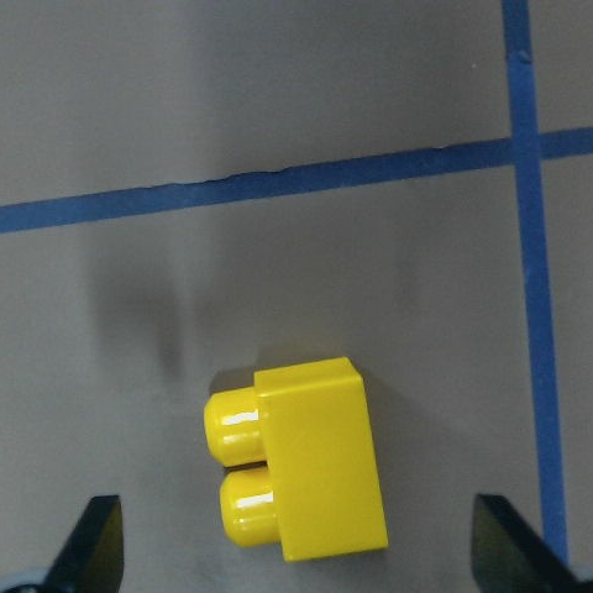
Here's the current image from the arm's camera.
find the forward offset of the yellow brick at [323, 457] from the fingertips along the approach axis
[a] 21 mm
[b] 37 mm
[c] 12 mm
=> b
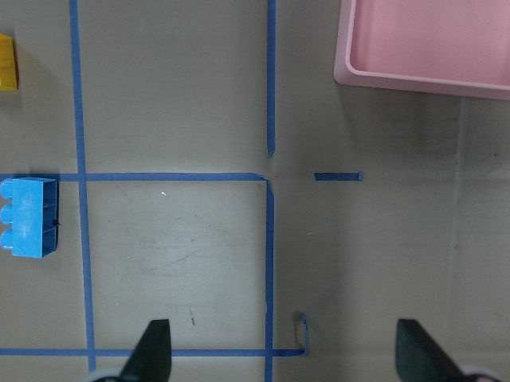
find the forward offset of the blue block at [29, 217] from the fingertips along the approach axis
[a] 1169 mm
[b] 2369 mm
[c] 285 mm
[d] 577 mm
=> c
